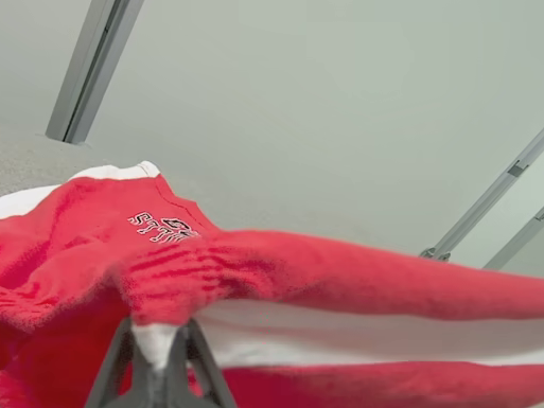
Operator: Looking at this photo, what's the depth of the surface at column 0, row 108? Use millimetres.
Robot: Approx. 692 mm
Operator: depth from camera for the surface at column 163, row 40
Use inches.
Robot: Approx. 30.5 in
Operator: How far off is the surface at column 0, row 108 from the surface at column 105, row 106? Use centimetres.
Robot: Approx. 15.4 cm
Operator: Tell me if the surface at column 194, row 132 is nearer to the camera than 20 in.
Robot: No
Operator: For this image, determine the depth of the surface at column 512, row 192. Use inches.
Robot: Approx. 52.7 in
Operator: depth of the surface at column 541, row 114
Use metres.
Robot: Approx. 1.300 m
